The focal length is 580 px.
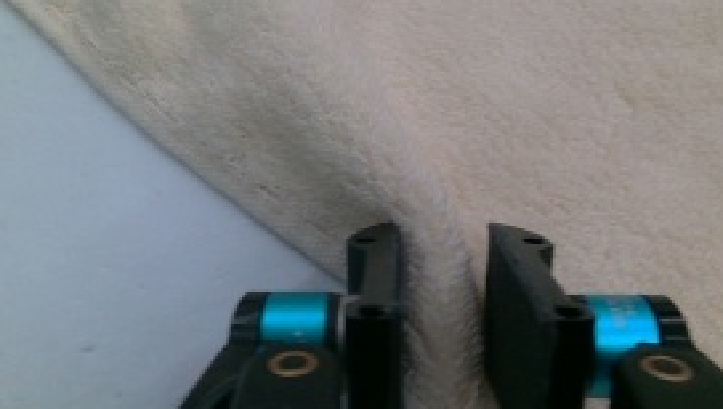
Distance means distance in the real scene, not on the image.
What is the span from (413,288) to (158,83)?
0.071 metres

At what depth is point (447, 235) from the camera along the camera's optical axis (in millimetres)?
96

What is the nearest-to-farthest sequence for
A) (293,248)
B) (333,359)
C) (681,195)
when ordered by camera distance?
1. (333,359)
2. (293,248)
3. (681,195)

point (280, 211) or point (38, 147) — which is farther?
point (38, 147)

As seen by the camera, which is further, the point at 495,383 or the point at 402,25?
the point at 402,25

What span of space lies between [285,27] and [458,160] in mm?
45

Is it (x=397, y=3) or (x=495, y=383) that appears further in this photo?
(x=397, y=3)

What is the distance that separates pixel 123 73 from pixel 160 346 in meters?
0.066

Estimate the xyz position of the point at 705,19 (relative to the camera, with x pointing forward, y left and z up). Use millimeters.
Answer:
(148, -89, 48)

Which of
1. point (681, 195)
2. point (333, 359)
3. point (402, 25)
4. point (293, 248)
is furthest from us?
point (402, 25)

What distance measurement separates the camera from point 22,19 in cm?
14.8

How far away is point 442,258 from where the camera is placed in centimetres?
9.4

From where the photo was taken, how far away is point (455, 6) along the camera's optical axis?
150 millimetres

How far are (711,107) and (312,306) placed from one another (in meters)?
0.111

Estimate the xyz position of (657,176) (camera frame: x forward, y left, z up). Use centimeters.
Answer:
(12.5, -6.6, 0.6)

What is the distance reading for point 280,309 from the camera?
82 mm

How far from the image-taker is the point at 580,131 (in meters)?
0.131

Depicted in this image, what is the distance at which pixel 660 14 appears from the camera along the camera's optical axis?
0.488 ft

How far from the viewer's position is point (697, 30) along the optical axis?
0.146 m

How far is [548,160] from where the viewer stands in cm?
12.7

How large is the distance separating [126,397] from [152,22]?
3.09 inches

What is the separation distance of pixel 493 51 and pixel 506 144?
0.027m

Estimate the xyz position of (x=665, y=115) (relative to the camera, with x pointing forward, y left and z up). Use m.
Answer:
(0.133, -0.071, 0.021)
